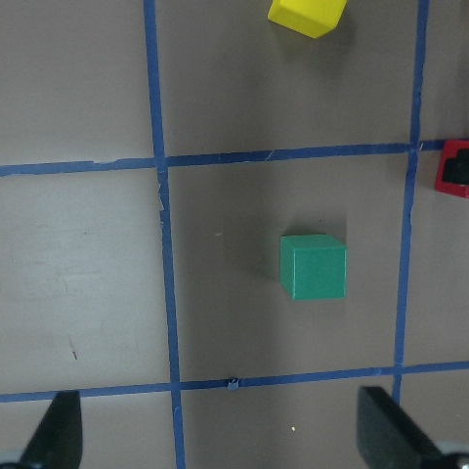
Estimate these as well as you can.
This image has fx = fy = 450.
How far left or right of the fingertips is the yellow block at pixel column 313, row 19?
Right 0.091 m
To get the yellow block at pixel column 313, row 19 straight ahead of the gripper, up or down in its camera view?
Up
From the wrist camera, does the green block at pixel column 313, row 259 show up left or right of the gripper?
Right
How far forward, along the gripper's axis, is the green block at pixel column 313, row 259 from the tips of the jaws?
0.250 m
